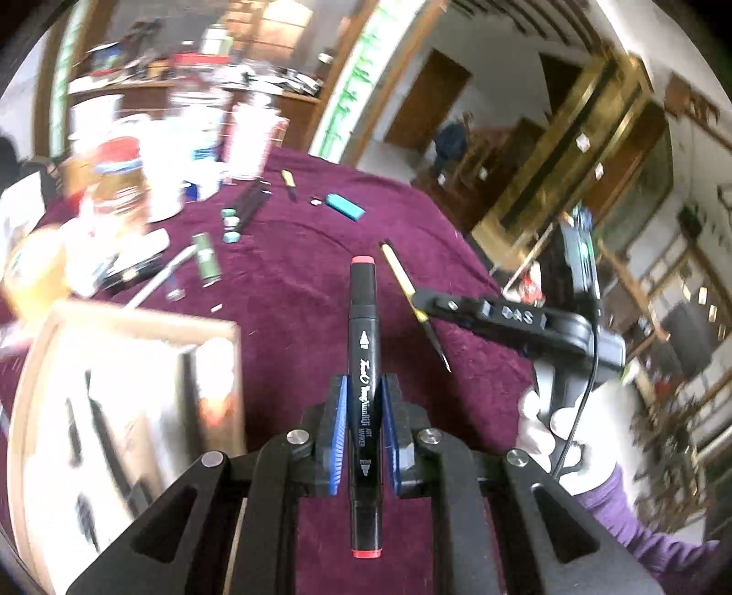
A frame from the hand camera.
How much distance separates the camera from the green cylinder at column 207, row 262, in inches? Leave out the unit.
10.9
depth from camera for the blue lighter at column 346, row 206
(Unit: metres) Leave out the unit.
0.481
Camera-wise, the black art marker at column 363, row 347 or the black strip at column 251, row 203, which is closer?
black art marker
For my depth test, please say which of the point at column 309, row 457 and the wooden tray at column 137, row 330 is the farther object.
wooden tray at column 137, row 330
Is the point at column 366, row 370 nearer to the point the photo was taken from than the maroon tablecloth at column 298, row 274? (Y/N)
Y
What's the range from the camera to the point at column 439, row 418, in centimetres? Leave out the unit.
28.3
